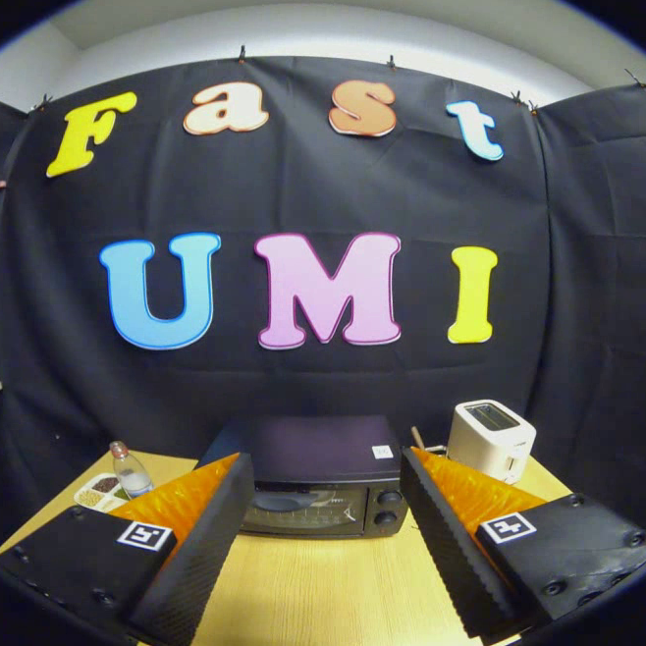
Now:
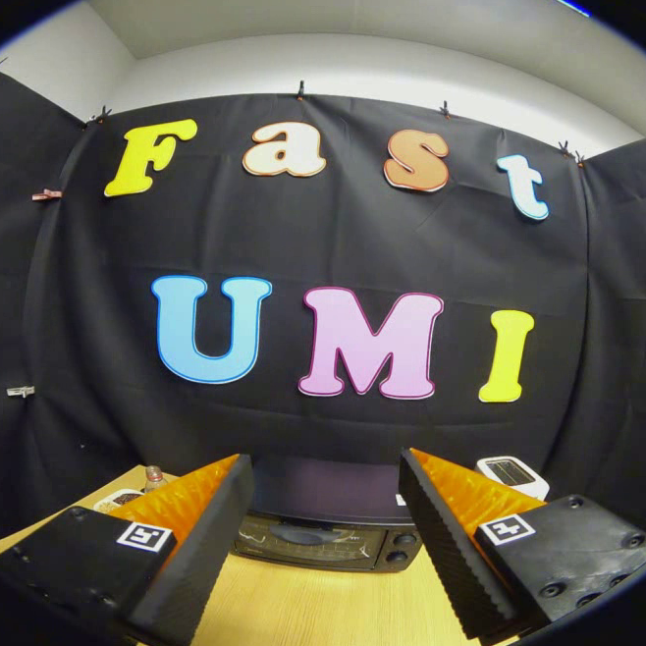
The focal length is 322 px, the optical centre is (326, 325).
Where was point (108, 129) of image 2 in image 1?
[49, 114]
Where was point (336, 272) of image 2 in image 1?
[285, 218]
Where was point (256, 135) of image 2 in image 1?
[196, 99]
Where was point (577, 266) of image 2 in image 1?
[537, 204]
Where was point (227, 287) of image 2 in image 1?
[175, 246]
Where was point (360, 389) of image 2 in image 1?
[323, 337]
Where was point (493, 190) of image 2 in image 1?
[444, 133]
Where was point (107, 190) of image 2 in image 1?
[49, 171]
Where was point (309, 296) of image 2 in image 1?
[260, 245]
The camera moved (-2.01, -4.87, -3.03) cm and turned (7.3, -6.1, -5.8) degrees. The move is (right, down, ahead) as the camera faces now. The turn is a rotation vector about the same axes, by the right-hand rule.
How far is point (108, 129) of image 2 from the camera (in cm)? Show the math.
Same point in image 1: (49, 114)
Lens distortion: too large to triangulate
Depth ≈ 82.5 cm
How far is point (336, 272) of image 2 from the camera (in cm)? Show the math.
Same point in image 1: (285, 218)
Lens distortion: too large to triangulate
Depth ≈ 84.6 cm
